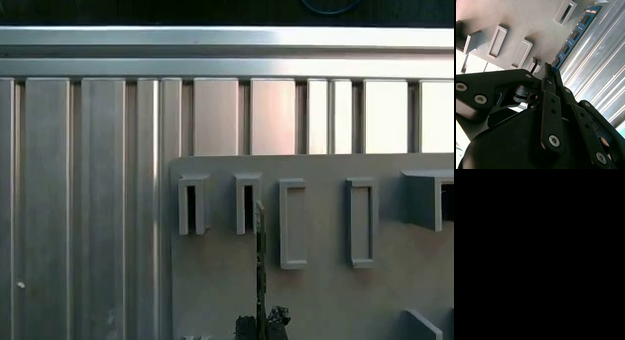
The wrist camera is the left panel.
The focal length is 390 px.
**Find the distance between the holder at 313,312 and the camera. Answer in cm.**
Roughly 27.0 centimeters.

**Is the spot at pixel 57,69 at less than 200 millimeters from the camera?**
No

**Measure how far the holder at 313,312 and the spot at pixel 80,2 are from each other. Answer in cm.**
It's about 105.9 centimeters.

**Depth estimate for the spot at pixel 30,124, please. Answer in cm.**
27.5 centimeters, roughly.

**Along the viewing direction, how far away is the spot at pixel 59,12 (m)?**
Roughly 1.053 meters.

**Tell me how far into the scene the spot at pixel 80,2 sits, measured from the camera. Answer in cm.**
Its depth is about 105.2 centimeters.

